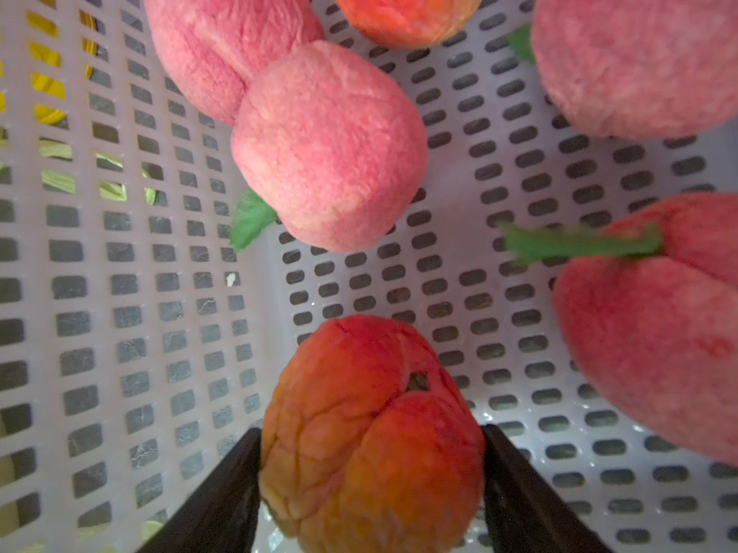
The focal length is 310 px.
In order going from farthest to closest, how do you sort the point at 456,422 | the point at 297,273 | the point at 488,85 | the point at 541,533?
the point at 297,273 > the point at 488,85 > the point at 456,422 > the point at 541,533

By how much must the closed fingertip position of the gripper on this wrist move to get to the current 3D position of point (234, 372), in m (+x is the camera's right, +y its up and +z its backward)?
(-0.056, 0.011, -0.035)

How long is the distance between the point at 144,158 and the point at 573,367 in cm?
17.9

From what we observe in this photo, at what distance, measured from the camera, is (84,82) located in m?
0.10

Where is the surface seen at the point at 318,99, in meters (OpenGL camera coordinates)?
(-0.015, 0.047, -0.088)

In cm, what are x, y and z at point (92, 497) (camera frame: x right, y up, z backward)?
(-7.6, -5.7, -8.5)

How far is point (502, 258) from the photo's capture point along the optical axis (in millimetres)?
127

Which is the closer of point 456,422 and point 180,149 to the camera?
point 456,422

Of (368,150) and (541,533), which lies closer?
(541,533)

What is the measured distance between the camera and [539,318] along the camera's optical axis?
12.4cm

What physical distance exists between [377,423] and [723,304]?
0.08 metres

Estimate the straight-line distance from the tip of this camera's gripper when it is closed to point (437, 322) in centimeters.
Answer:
5.7

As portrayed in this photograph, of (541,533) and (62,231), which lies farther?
(62,231)

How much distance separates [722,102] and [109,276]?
0.18 metres

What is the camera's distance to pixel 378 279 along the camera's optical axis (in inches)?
5.56

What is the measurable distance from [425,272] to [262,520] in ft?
0.32

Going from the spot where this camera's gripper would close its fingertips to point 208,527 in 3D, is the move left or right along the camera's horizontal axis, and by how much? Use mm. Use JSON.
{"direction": "left", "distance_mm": 29}

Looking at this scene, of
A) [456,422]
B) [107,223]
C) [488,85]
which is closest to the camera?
[456,422]

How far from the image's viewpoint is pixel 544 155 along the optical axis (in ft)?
0.41

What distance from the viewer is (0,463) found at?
0.245 ft

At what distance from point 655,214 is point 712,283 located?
0.02 m

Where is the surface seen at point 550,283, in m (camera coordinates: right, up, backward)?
(0.071, -0.002, -0.123)

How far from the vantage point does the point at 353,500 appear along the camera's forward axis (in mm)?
68

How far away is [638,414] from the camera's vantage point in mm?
81

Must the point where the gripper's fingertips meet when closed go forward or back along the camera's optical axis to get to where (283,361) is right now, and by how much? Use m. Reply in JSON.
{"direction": "forward", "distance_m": 0.053}

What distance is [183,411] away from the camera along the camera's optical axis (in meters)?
0.11
